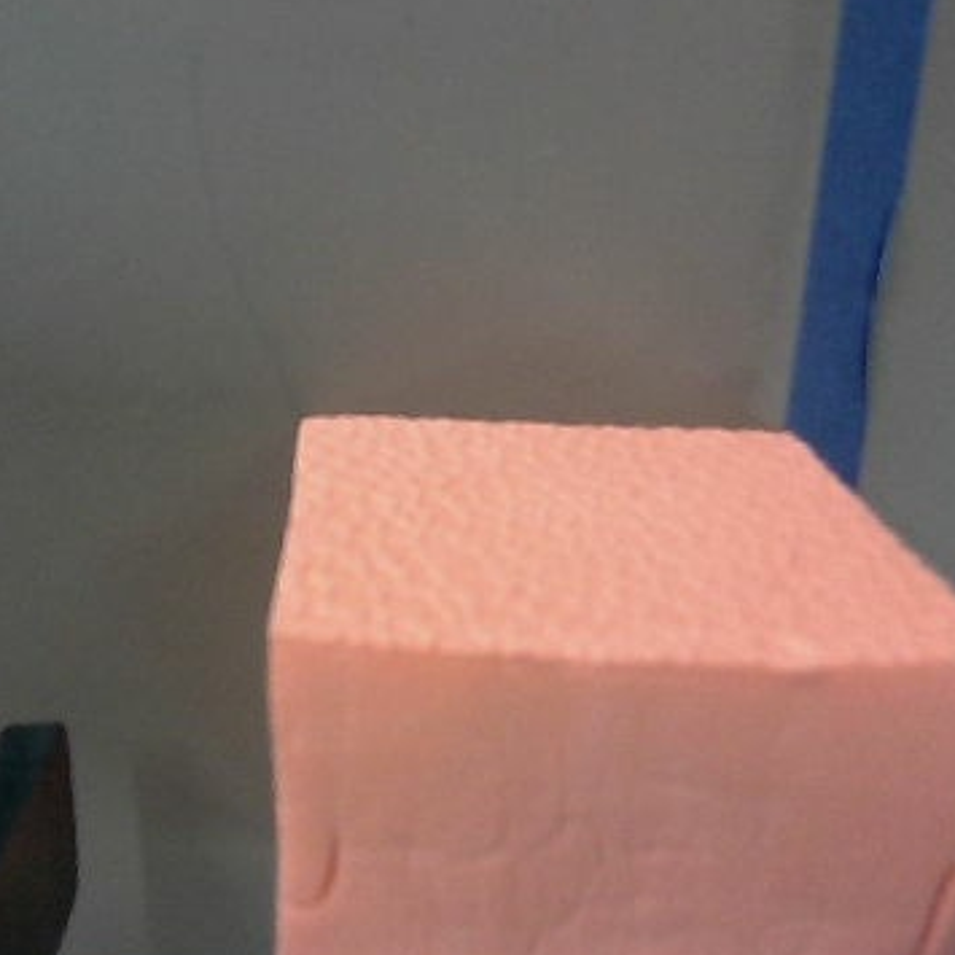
- If the end effector wanted to touch the orange block, how should it shift along each of its own axes?
[1] right: 1.2 cm, then down: 2.8 cm, then back: 5.5 cm
[2] right: 1.2 cm, then up: 2.8 cm, then back: 5.5 cm
- 2
